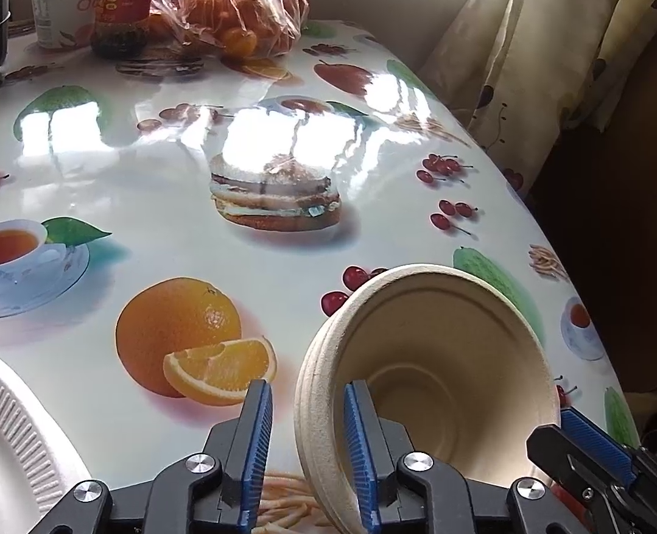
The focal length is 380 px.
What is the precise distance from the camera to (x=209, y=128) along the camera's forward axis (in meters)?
0.271

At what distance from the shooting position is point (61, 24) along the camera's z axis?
0.259 m

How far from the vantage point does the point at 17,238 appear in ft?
0.531

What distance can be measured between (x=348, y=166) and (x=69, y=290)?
0.744ft

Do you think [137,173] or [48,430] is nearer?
[48,430]

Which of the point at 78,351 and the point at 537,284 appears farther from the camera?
the point at 537,284

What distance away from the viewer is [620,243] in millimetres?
731

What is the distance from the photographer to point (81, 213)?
0.188 m

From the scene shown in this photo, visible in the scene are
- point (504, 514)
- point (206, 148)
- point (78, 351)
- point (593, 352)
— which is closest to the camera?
point (504, 514)

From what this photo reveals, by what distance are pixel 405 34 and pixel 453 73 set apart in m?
0.126

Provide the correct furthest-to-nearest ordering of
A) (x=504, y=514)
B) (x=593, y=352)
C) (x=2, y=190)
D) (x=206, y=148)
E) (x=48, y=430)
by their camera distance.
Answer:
(x=593, y=352) → (x=206, y=148) → (x=2, y=190) → (x=48, y=430) → (x=504, y=514)

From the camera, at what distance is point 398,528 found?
6.1cm

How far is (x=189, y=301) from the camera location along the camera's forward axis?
0.184m

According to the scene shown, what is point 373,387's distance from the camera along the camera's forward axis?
0.173 meters

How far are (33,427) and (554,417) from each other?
227 mm

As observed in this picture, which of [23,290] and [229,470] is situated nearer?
[229,470]

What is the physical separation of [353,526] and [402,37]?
796mm

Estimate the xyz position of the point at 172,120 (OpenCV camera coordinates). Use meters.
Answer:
(-0.121, -0.119, 0.263)

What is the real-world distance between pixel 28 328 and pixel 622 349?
110.8 centimetres

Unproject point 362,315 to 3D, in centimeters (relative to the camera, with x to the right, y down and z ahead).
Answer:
(1.3, 1.9, 14.4)

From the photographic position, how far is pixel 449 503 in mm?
61

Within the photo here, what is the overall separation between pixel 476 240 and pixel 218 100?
0.256m

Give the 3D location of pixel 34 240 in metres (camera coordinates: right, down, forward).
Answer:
(-0.167, -0.019, 0.166)
